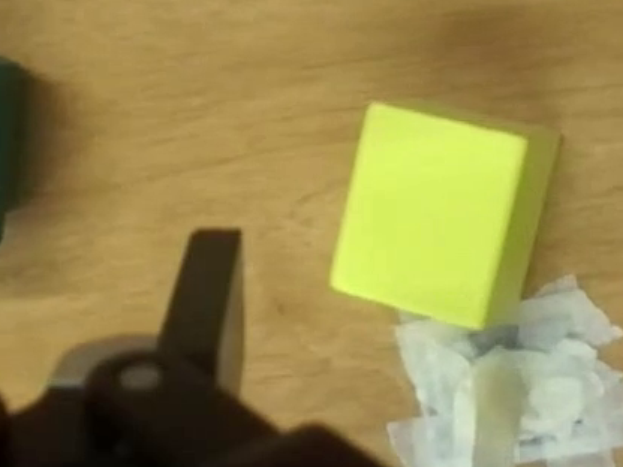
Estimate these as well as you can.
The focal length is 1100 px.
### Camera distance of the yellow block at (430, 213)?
185 mm

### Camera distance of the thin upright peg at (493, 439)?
214 mm

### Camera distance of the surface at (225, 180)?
224 mm

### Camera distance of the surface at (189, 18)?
220 mm

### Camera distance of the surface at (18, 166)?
231 mm

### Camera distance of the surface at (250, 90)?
220 mm

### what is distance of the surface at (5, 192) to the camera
223 mm

